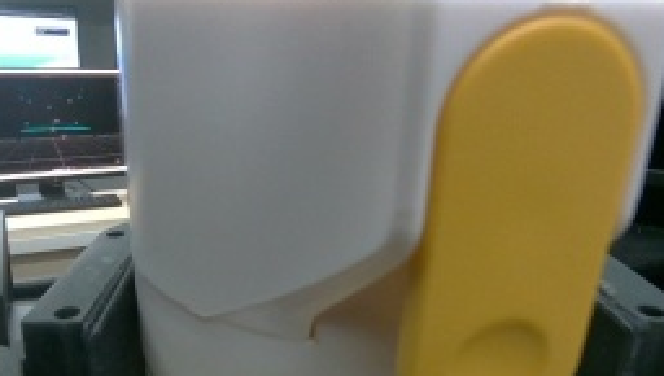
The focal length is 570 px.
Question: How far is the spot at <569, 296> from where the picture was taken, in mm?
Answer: 57 mm.

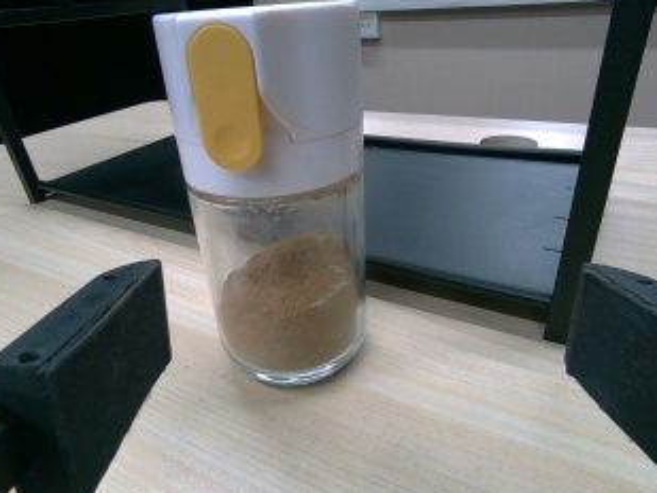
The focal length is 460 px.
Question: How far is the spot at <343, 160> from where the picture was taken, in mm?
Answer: 163 mm.

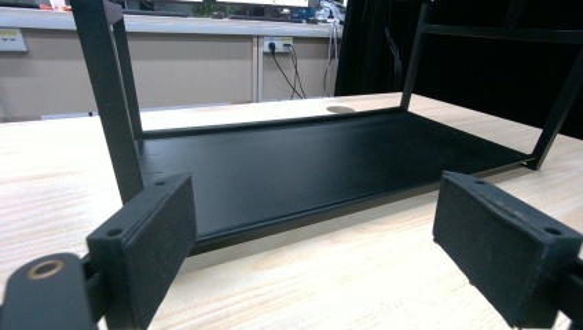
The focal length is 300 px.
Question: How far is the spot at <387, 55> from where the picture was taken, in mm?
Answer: 1429 mm.

